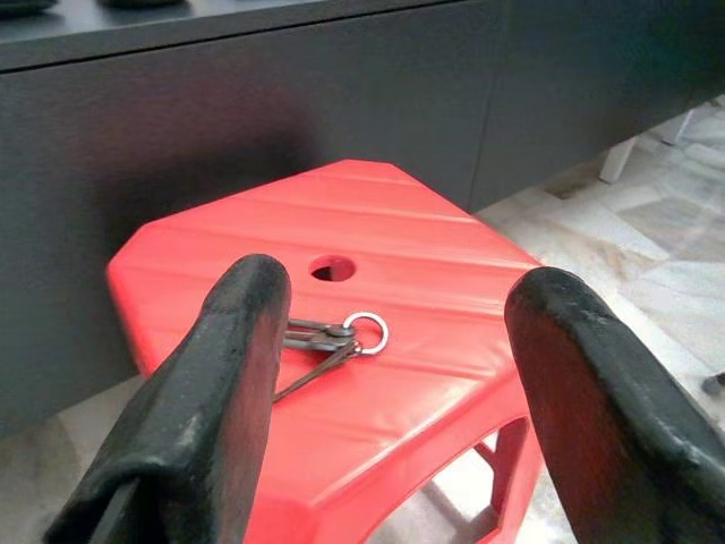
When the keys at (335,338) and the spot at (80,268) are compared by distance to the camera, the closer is the keys at (335,338).
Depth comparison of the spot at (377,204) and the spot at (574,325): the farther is the spot at (377,204).
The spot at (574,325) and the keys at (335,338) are 21.0 centimetres apart.
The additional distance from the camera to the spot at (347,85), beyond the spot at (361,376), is 21.2 centimetres.
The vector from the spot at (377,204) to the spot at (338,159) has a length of 14.4 centimetres.
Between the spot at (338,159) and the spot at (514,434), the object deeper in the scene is the spot at (338,159).
